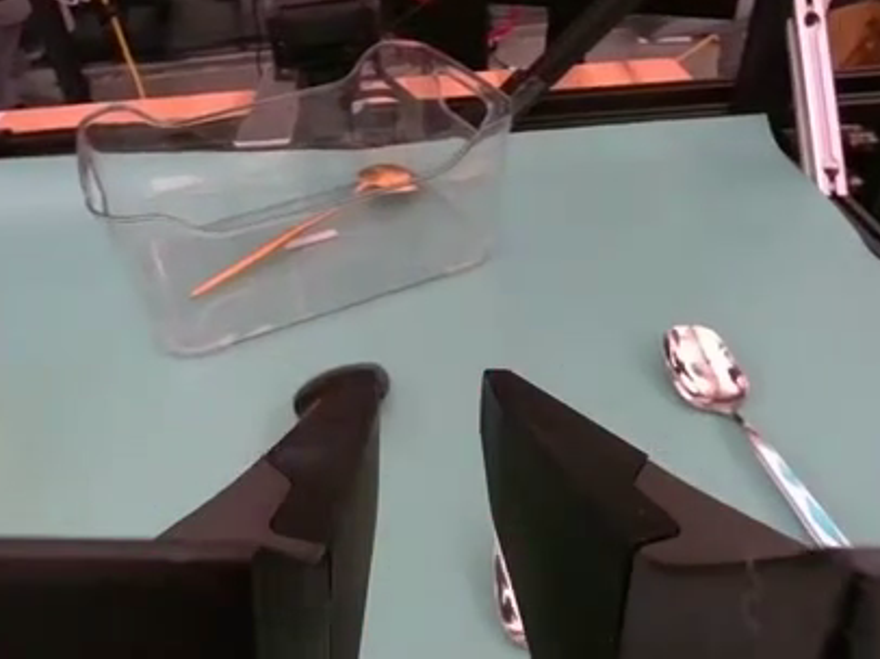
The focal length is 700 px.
If a curtain were drawn across the photo starting from the left edge, would the silver spoon located at (709, 380) be hidden before the centre is?
no
To help someone find the copper spoon handle located at (308, 224), should I tell them to look left of the silver spoon located at (709, 380) in the image?
yes
To tap the copper spoon handle located at (308, 224) on the edge nearest to the gripper, which edge should the gripper aim for, right or left as seen by the camera?
right
